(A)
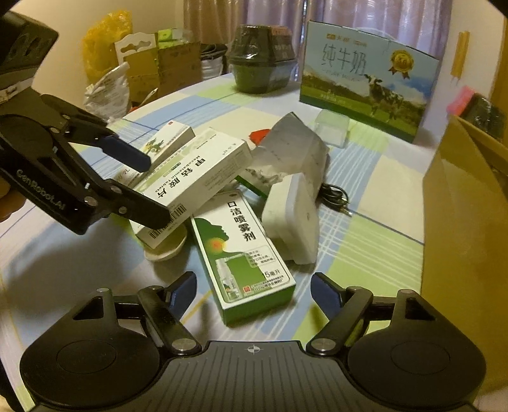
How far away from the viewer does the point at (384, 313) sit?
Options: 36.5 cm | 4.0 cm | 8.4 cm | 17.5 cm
8.4 cm
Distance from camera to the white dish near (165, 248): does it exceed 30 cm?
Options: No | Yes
No
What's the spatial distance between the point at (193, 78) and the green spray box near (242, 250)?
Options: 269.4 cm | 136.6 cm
136.6 cm
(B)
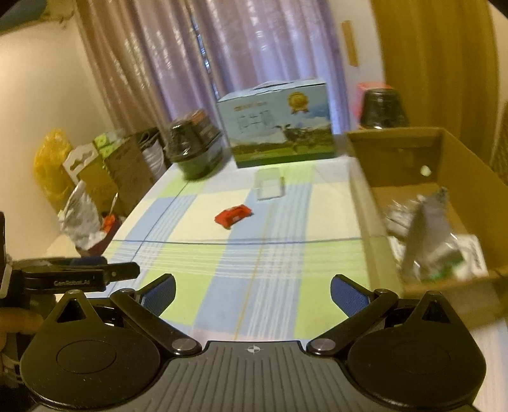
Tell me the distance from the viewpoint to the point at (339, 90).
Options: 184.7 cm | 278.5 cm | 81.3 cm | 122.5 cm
122.5 cm
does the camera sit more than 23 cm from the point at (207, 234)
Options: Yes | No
Yes
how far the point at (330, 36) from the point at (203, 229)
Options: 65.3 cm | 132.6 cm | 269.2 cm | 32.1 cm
132.6 cm
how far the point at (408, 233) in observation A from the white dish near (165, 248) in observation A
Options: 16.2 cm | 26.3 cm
26.3 cm
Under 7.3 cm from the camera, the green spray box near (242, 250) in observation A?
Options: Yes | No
No
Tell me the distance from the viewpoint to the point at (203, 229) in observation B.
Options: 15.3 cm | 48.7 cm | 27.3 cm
48.7 cm
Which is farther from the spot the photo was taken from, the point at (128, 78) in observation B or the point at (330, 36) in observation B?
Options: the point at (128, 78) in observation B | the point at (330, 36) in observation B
the point at (128, 78) in observation B
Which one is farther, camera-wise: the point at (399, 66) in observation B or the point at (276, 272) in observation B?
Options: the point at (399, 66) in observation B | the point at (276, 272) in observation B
the point at (399, 66) in observation B
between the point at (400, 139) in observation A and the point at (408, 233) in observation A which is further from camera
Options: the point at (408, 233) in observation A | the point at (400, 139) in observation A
the point at (400, 139) in observation A
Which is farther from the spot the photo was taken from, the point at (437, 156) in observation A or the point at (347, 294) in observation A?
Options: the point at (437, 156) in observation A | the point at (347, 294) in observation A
the point at (437, 156) in observation A
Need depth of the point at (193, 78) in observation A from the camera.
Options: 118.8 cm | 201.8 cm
118.8 cm
